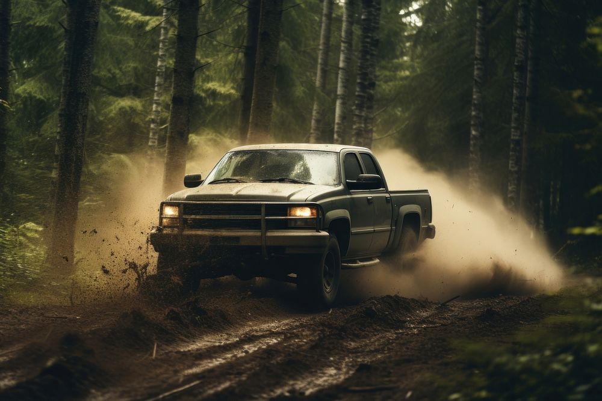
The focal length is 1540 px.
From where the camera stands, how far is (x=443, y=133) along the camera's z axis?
57.3 metres

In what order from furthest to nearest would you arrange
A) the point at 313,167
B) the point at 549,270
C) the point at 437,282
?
the point at 549,270 > the point at 437,282 > the point at 313,167

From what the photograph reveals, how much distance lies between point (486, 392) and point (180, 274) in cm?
1023

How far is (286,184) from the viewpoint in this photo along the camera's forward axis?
70.4 feet

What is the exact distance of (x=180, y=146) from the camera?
3006cm

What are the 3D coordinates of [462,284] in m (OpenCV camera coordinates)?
(2.96, 1.53, 28.23)

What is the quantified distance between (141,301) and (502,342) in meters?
5.97

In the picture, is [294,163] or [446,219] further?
[446,219]

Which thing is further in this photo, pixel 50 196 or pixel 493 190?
pixel 493 190

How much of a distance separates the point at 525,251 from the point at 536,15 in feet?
31.5

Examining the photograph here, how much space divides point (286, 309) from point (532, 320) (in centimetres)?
345

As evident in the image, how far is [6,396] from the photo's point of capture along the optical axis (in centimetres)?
1087

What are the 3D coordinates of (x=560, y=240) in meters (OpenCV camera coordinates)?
(8.46, 1.29, 50.31)

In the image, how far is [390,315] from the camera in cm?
1980

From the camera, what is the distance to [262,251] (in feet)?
64.8

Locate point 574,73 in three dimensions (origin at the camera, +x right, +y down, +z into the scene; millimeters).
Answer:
(7183, -3350, 40531)

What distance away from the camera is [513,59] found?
5181 cm

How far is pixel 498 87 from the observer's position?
5225 cm

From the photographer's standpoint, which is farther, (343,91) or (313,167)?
(343,91)

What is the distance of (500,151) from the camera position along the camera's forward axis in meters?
54.9

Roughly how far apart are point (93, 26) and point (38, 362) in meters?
13.3

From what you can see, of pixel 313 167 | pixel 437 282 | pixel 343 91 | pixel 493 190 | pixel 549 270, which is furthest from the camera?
pixel 493 190

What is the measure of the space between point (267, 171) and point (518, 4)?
26.4 metres
